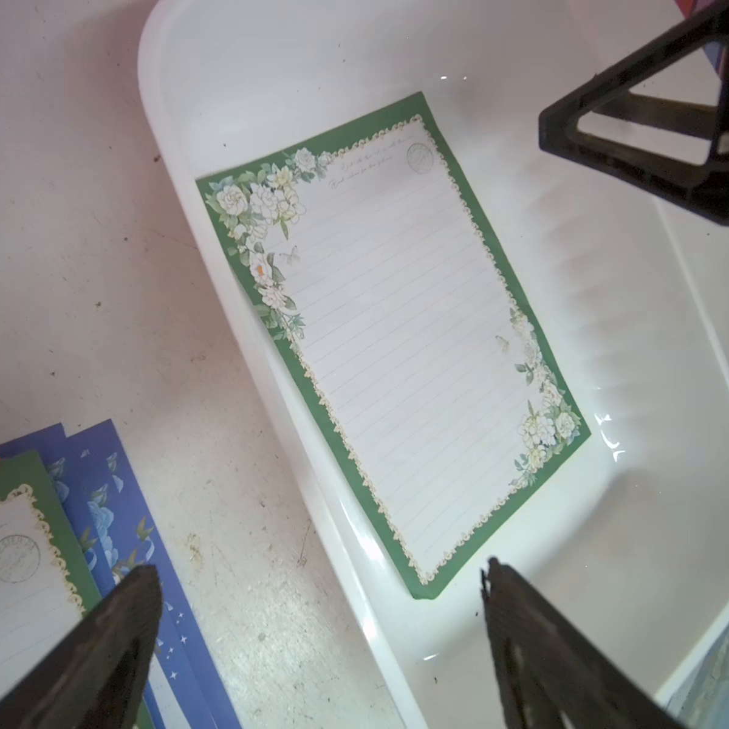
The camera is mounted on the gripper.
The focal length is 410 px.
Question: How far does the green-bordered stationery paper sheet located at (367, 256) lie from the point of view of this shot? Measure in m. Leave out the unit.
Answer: 0.246

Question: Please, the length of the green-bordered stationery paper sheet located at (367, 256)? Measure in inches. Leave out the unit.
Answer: 9.8

